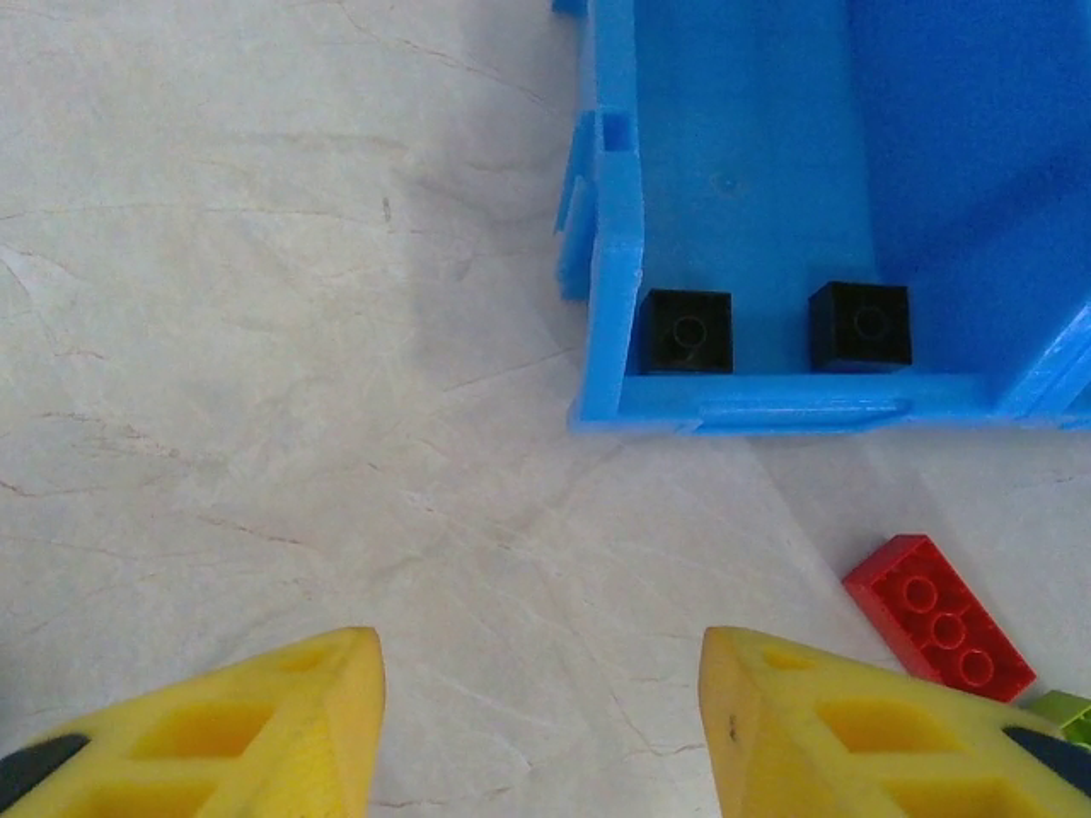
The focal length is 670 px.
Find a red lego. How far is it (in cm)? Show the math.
Position in the image: (914, 597)
Opposite edges: (901, 659), (976, 600)
Apparent size = sqrt((976 - 901)^2 + (659 - 600)^2) = 95 px
Physical size ≈ 3.5 cm
Distance = focal length * physical size / apparent size = 670 * 3.5 / 95 = 24.7 cm
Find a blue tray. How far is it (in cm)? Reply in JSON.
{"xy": [774, 149], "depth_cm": 29.4}
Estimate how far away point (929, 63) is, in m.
0.26
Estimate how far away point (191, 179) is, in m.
0.28
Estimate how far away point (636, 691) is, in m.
0.25
